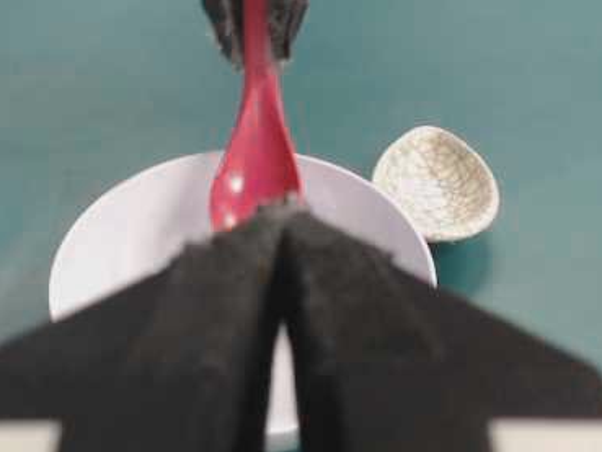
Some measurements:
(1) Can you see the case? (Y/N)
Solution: N
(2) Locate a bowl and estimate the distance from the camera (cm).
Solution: (129, 263), 46.1 cm
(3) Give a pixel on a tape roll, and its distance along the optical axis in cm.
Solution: can't see any tape roll
